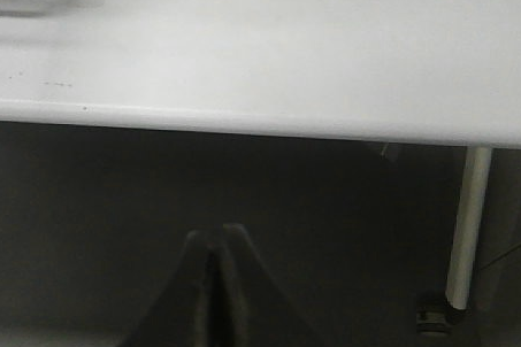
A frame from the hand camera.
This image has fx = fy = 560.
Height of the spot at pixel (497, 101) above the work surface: 0.000 metres.
